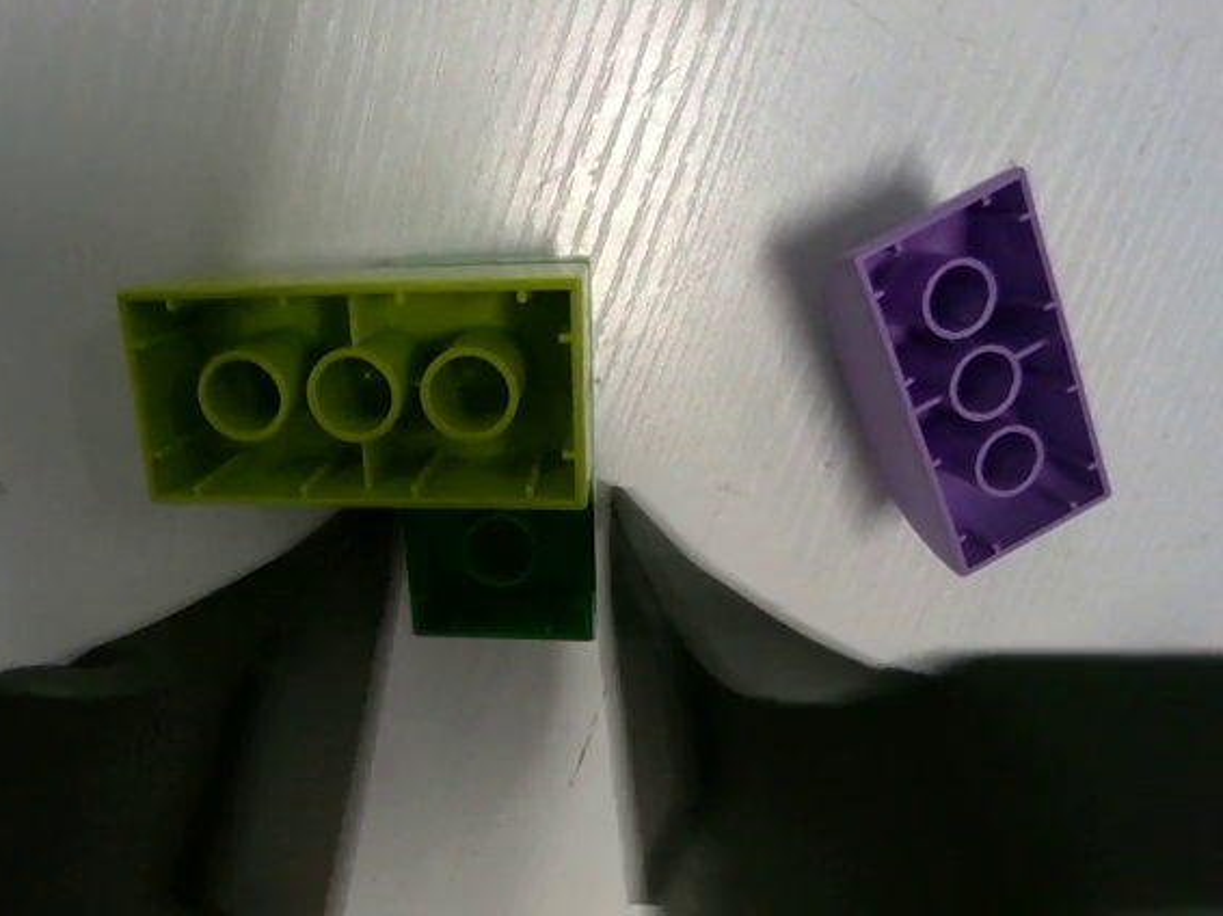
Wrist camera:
From one end to the other, the purple lego at [951, 333] is roughly 60 mm.
To grasp the lime-green lego at [424, 387], the gripper must open about 32 mm.
Of the dark green lego at [491, 571] and the lime-green lego at [424, 387], the shallower in depth is the lime-green lego.
